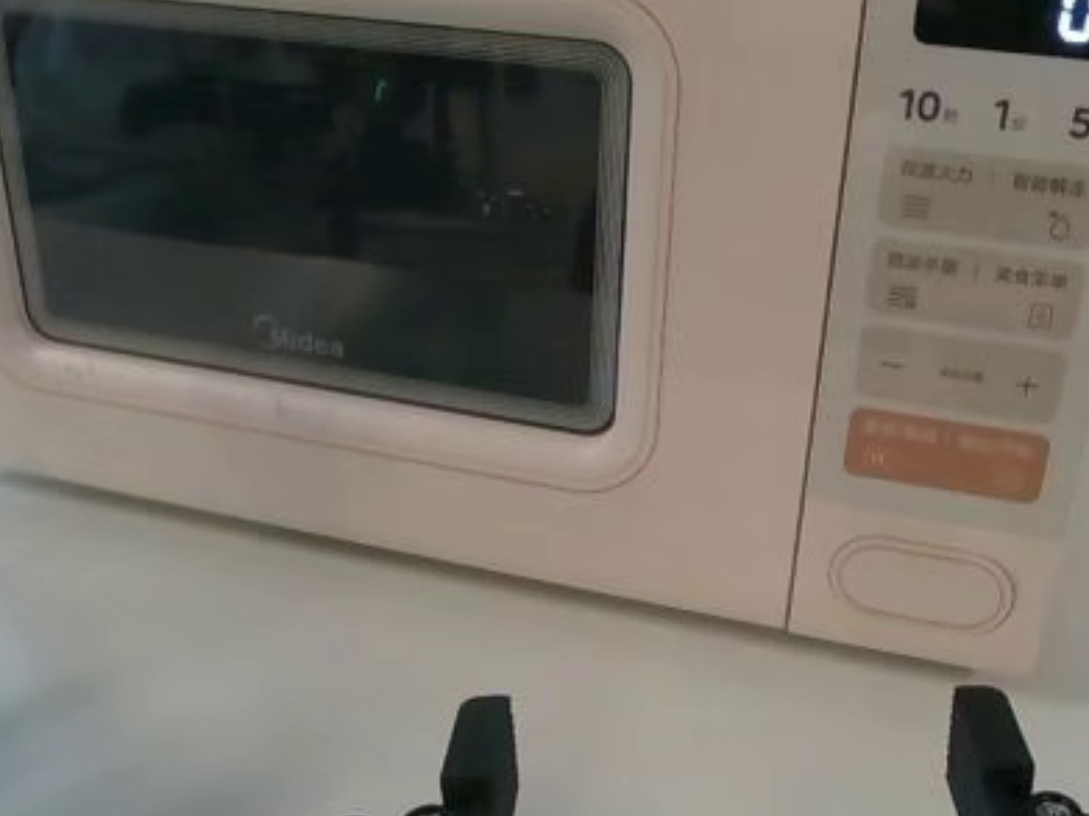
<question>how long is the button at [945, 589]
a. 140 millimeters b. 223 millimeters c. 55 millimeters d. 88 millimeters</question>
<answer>c.</answer>
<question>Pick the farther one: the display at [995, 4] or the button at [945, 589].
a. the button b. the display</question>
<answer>a.</answer>
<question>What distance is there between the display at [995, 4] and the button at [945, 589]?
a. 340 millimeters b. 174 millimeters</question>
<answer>b.</answer>
